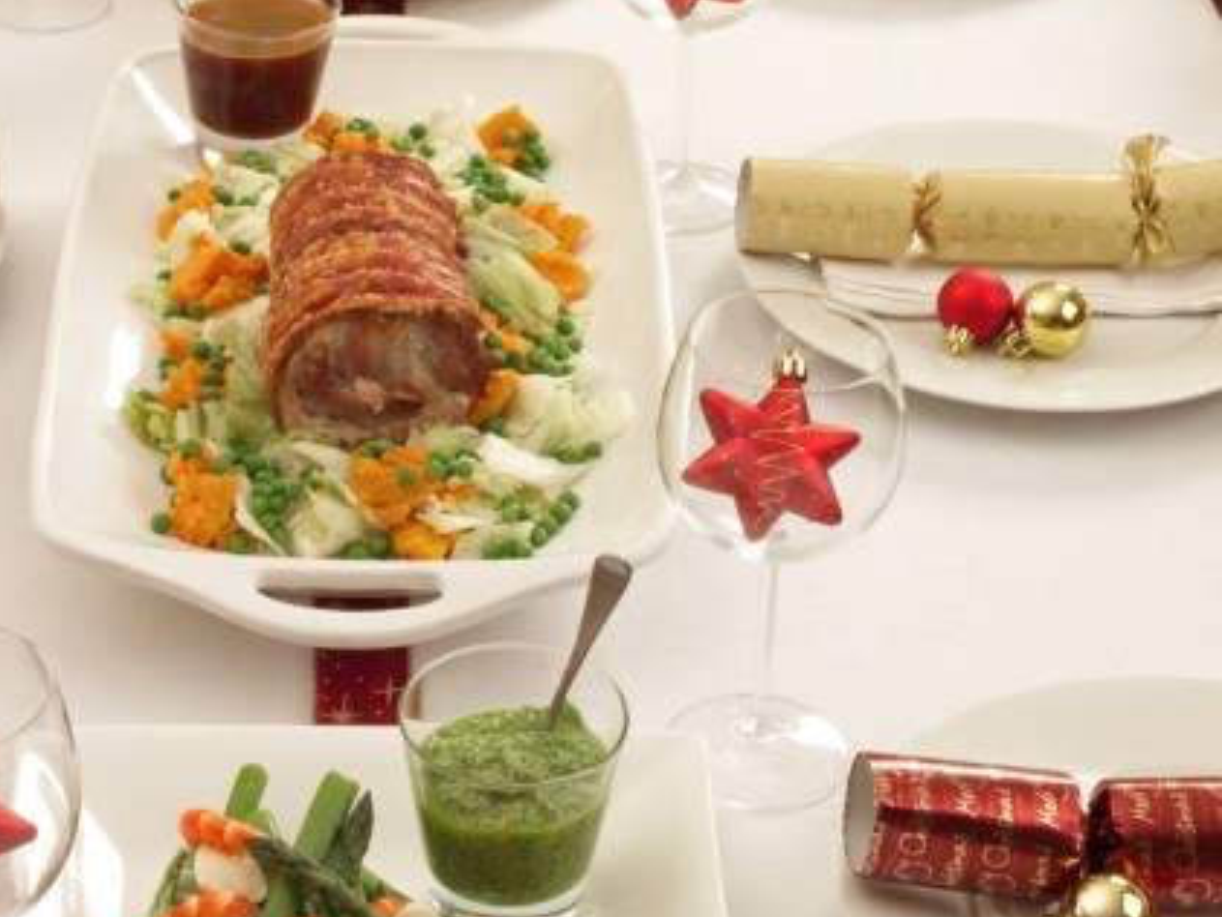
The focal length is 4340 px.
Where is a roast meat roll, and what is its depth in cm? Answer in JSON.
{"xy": [370, 303], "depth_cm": 183.8}
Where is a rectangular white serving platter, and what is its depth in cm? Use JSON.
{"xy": [117, 889], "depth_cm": 162.9}
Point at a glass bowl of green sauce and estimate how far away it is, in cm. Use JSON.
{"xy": [509, 782], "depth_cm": 160.9}
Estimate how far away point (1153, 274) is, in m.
2.02
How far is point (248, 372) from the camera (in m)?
1.91
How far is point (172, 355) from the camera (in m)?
1.95
